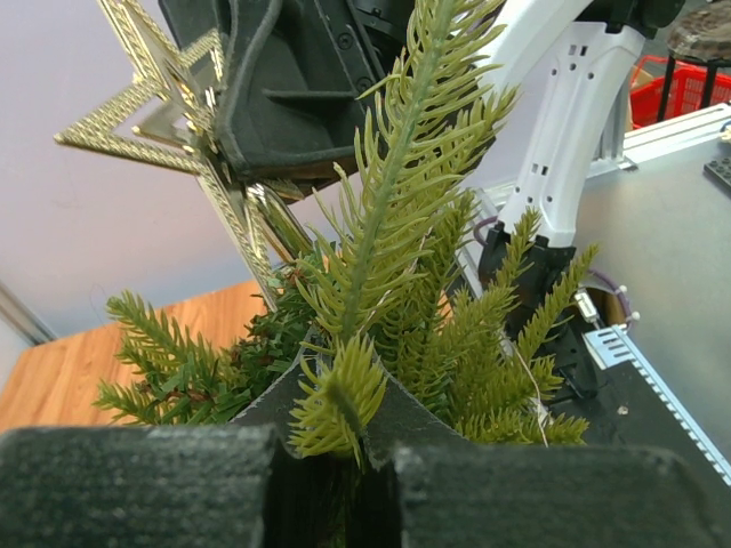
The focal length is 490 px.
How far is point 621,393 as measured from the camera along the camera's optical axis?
506 mm

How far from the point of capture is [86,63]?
614 mm

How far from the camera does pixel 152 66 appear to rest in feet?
0.344

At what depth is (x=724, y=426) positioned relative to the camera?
46.0 cm

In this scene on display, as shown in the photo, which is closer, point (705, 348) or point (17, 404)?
point (705, 348)

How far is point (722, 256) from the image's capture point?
23.85 inches

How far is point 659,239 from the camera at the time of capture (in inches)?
25.64

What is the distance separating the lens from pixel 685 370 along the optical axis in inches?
20.06

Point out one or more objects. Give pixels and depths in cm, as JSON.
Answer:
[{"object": "top sprig", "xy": [400, 150], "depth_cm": 9.5}, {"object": "star", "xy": [177, 109], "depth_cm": 11.0}]

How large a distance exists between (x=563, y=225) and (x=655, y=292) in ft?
0.673

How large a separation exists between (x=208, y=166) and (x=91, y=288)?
824 millimetres

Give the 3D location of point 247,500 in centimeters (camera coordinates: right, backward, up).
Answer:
(-0.8, -3.1, -1.5)

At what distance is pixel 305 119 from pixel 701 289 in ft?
1.927

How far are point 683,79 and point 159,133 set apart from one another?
2156 millimetres

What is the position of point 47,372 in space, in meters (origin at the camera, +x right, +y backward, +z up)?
(-0.507, -0.756, -0.157)

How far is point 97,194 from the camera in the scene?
72.1 centimetres

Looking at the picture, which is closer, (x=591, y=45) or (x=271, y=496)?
(x=271, y=496)

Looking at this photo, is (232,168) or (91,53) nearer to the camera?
(232,168)
